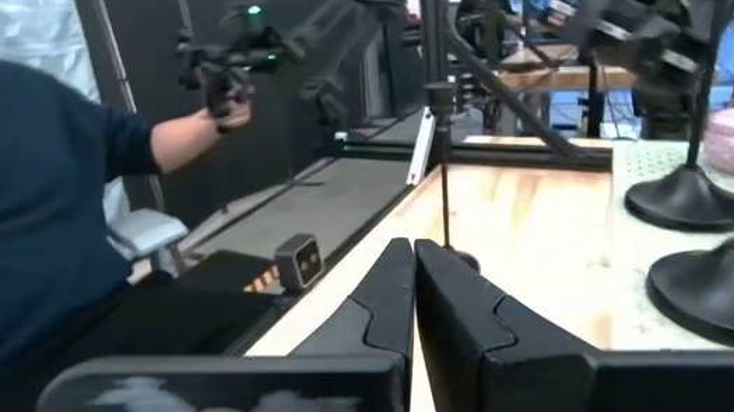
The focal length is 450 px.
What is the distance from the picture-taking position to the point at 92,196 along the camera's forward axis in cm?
76.2

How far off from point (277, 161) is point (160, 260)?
2.47 m

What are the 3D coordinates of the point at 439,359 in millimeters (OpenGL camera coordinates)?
(14, -28, -85)

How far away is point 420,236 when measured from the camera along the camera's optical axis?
58.7 cm

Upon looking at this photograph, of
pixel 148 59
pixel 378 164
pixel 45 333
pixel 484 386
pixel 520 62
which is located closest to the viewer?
pixel 484 386

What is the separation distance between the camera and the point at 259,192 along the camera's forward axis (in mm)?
3229

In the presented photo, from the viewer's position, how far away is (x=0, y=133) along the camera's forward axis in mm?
627

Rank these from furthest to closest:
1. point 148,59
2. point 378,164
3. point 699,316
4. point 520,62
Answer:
point 148,59 > point 520,62 > point 378,164 > point 699,316

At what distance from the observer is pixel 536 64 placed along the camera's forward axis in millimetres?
1754

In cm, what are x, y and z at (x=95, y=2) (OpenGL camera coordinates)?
(-130.3, 98.2, -216.1)

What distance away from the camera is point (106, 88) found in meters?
2.26

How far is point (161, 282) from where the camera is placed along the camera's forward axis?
812mm

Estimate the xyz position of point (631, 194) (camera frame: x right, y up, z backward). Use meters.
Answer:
(0.179, 0.008, -0.302)

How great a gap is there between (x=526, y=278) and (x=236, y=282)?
182.3cm

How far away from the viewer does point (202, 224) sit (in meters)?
2.85

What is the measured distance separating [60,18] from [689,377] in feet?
8.60

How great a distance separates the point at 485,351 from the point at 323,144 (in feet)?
3.04

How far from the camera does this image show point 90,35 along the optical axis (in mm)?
2171

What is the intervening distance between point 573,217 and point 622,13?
0.824ft

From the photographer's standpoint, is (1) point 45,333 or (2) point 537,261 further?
(1) point 45,333

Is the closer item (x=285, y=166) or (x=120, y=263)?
(x=120, y=263)

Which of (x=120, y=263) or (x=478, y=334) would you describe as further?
(x=120, y=263)

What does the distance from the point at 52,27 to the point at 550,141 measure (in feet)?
7.43
